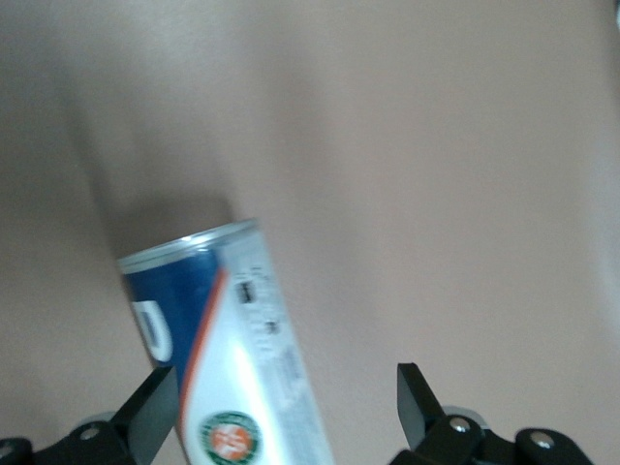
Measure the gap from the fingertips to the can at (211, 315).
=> 4.4 cm.
